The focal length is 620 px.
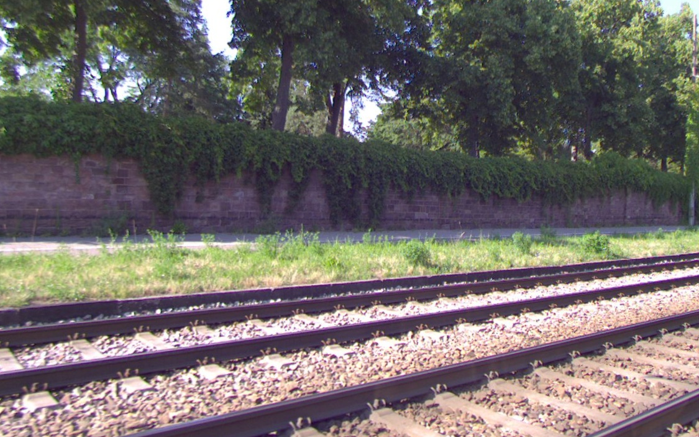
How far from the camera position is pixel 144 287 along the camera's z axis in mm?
7487

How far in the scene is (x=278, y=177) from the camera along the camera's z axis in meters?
17.3

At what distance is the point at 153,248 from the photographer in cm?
1007

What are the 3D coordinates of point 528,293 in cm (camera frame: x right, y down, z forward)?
(291, 116, 999)

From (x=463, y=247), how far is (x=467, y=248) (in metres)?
0.09

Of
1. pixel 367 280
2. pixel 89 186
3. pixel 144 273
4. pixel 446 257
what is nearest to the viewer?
pixel 144 273

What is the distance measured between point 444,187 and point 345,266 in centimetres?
1270

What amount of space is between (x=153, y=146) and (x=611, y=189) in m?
23.4

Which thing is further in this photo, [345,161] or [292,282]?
[345,161]

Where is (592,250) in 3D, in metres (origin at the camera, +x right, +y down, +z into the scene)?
(5.82, 0.74, 14.68)

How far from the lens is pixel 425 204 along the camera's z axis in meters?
21.8

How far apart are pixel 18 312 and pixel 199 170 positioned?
960 centimetres

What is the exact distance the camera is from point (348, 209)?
1922 centimetres

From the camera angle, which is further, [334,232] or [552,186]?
[552,186]

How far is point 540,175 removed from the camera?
25.8 metres

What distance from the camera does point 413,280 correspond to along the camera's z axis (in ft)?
32.7

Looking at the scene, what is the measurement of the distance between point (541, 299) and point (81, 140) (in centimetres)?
1056

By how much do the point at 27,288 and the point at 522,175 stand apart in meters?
20.9

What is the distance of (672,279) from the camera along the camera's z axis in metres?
12.4

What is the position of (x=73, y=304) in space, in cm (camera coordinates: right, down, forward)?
(-296, 89, 671)

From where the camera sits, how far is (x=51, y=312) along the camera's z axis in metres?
6.58

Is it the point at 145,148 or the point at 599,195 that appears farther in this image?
the point at 599,195

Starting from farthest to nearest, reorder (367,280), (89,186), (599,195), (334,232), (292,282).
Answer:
(599,195) > (334,232) > (89,186) > (367,280) > (292,282)
